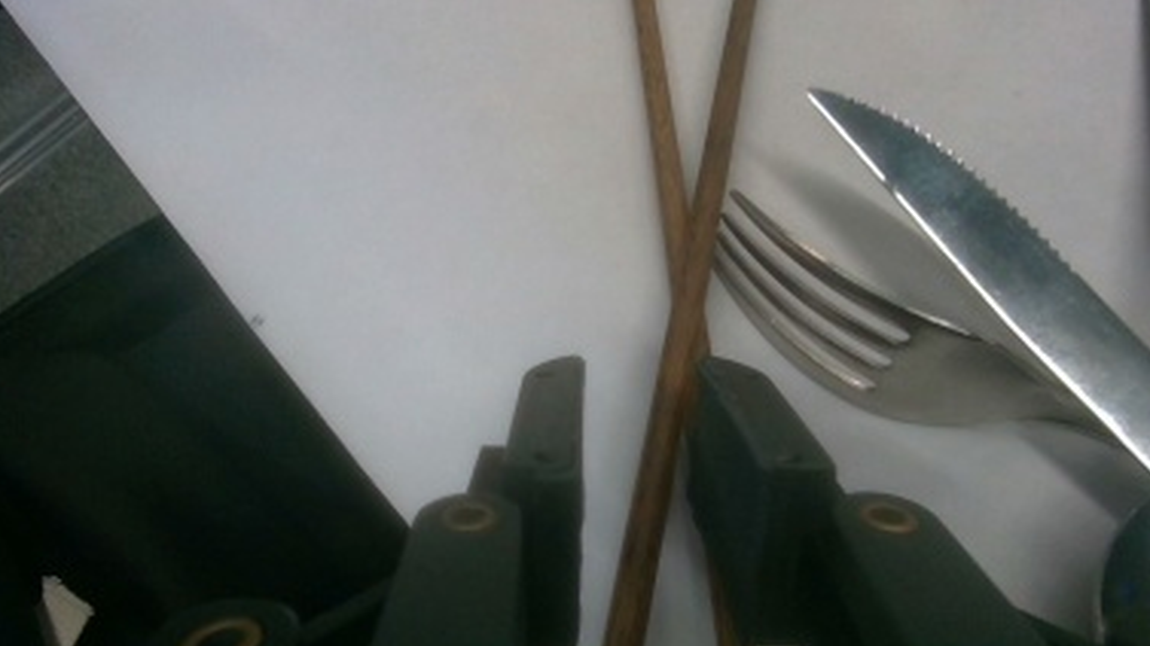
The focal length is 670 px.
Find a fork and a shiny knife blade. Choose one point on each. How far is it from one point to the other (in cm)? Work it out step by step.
Fork: pixel (910, 367), depth ≈ 12.3 cm
Shiny knife blade: pixel (1102, 364), depth ≈ 10.8 cm
Gap across the image ≈ 2.4 cm
Depth gap = 12.3 - 10.8 = 1.5 cm
Distance = sqrt(gap across the image^2 + depth gap^2) = sqrt(2.4^2 + 1.5^2) = 2.8 cm
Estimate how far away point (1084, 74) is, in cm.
14.1
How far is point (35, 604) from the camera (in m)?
0.182
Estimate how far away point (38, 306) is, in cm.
33.7
